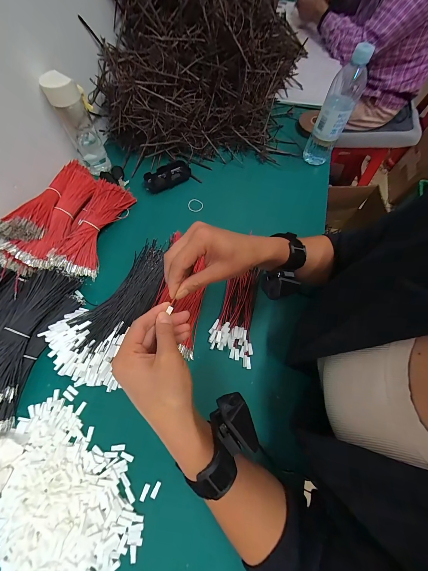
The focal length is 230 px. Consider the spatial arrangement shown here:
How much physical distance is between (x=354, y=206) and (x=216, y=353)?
1.358m

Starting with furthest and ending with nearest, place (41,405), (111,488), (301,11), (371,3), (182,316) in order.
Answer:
(301,11), (371,3), (41,405), (111,488), (182,316)

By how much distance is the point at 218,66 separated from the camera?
55.3 centimetres

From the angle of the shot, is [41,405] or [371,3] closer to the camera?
[41,405]

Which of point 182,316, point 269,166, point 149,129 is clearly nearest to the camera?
point 182,316

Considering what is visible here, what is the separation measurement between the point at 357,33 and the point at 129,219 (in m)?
1.146

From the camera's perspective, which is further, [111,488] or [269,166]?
[269,166]

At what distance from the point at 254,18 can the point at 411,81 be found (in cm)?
88.5

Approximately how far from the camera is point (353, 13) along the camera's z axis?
3.506 feet

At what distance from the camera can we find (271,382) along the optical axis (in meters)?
0.390

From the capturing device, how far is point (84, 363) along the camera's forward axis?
1.203 ft

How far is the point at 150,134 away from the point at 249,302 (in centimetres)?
46.5

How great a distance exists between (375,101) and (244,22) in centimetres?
87.3

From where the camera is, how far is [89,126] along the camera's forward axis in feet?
1.732

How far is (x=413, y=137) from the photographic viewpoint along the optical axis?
3.640ft

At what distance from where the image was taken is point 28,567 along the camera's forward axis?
29.1 cm

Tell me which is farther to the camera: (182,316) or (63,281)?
(63,281)

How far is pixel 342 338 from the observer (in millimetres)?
272

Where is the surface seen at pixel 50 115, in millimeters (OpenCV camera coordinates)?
(-328, -341, 468)

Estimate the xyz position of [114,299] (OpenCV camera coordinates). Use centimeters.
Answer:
(-18.5, 2.7, 43.5)

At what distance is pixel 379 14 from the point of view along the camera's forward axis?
32.45 inches

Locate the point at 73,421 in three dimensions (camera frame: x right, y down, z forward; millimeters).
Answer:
(-220, 213, 365)
